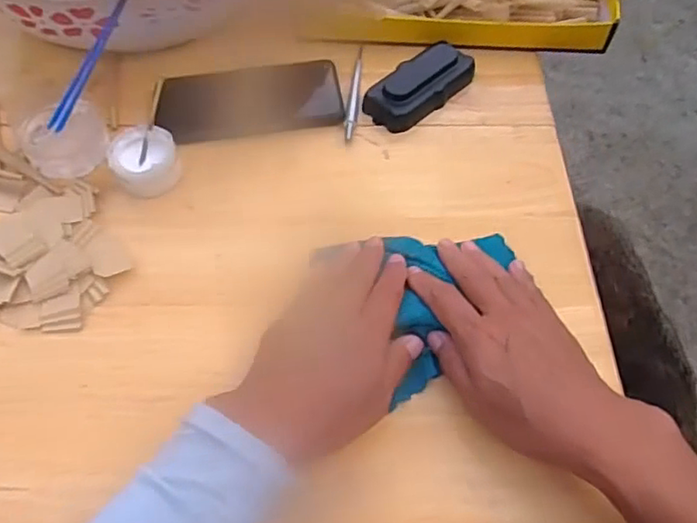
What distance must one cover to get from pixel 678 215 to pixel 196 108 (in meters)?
0.942

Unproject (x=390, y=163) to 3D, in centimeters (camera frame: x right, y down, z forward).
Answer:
(3.5, -8.1, 48.4)

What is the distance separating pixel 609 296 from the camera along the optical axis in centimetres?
78.2

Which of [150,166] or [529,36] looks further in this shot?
[529,36]

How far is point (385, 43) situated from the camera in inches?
21.30

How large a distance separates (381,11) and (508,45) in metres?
0.122

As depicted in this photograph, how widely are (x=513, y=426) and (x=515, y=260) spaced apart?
13.0 centimetres

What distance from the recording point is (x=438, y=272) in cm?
41.2

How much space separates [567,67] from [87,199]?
1.151 metres

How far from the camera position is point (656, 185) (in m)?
1.116

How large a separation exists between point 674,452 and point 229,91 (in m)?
0.442

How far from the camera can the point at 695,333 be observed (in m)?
0.972

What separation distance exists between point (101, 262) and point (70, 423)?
4.48 inches

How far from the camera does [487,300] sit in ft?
1.242

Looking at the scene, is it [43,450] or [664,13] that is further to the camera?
[664,13]

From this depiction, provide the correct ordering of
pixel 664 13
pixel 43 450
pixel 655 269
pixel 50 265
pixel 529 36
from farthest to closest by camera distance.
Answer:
pixel 664 13 → pixel 655 269 → pixel 529 36 → pixel 50 265 → pixel 43 450

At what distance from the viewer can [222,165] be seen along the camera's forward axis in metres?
0.481

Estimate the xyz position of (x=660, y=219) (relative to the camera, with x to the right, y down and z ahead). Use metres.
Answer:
(0.585, -0.080, 1.094)

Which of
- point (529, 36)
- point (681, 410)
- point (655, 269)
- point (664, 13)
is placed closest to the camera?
point (529, 36)

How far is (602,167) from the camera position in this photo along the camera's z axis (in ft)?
3.818

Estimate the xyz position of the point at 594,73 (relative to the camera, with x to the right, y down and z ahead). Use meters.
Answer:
(0.553, -0.424, 1.293)

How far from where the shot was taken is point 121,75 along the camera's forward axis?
536 mm
